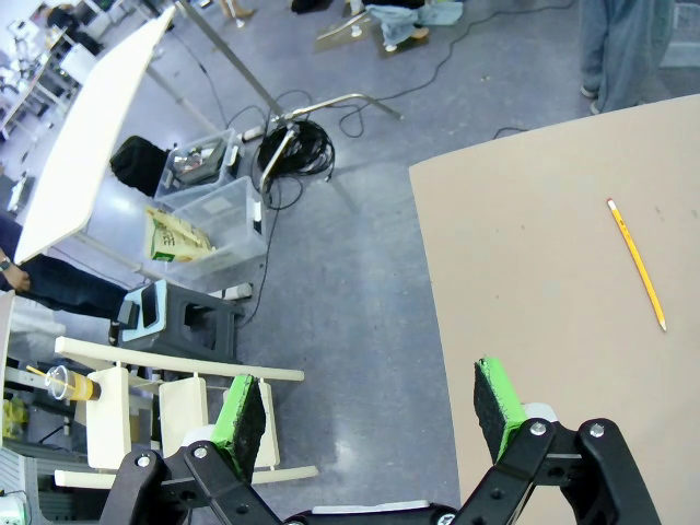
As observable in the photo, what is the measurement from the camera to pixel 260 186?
186.0 centimetres

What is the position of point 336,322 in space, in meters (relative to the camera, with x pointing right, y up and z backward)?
(-0.052, -0.218, -1.577)

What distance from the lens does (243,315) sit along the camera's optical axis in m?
1.790

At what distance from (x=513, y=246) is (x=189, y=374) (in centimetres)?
164.7

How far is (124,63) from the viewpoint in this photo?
145.6 centimetres

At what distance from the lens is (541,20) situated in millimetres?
1661

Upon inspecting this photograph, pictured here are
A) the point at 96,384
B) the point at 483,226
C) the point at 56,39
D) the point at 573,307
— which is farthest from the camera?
the point at 56,39

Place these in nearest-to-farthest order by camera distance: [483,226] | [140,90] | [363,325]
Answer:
[483,226] → [363,325] → [140,90]

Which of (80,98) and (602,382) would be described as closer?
(602,382)

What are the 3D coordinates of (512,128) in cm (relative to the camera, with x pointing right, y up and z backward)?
(69.4, 59.1, -151.9)

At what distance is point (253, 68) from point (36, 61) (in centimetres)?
390.6

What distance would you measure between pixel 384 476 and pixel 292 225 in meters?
1.162

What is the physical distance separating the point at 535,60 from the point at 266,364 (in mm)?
1894

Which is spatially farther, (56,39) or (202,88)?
(56,39)

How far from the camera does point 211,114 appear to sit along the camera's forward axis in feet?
8.392

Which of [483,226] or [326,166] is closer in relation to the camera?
[483,226]

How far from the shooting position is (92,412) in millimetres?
1002

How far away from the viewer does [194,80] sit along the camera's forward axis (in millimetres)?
2911

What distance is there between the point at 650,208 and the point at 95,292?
2021 millimetres

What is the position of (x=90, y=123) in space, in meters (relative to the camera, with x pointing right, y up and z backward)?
(-1.087, 0.607, -1.338)

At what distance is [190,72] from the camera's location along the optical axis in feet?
9.826

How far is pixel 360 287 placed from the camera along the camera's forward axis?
62.32 inches

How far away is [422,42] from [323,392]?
1856 millimetres
